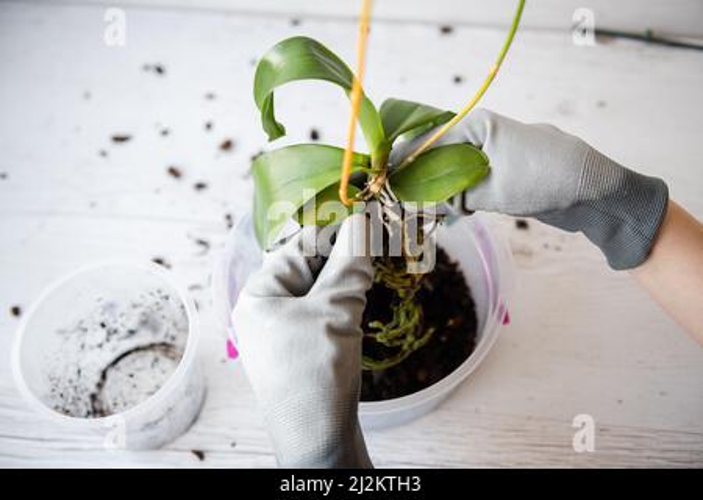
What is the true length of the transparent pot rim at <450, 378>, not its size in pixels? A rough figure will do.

About 24 cm.

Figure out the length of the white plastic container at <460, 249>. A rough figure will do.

I make the white plastic container at <460, 249> about 25 cm.

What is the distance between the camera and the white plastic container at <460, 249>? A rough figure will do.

Its depth is about 88 cm.

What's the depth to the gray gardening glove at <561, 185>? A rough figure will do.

73 cm or so.

